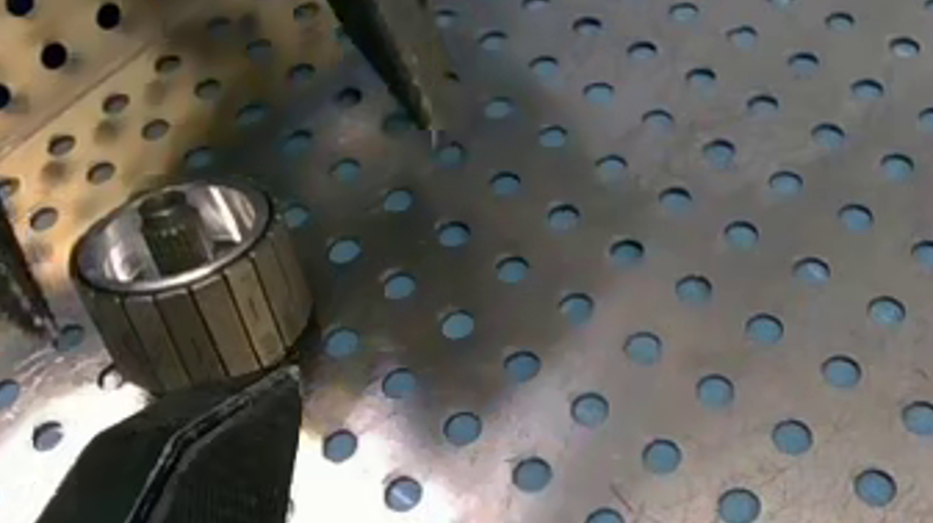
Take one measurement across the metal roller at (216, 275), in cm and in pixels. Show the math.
Actual size ~ 3.5 cm
Edge pixels: (92, 317), (292, 251)
Size in pixels = sqrt((292 - 92)**2 + (317 - 251)**2) = 211 px
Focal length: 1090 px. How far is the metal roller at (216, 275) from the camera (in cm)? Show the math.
Distance = focal length * actual size / size in pixels = 1090 * 3.5 / 211 = 18.1 cm
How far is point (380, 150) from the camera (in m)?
0.232
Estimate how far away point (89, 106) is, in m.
0.248
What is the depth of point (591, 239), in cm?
21.3
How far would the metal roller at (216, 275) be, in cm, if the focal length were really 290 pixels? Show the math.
Distance = focal length * actual size / size in pixels = 290 * 3.5 / 211 = 4.8 cm
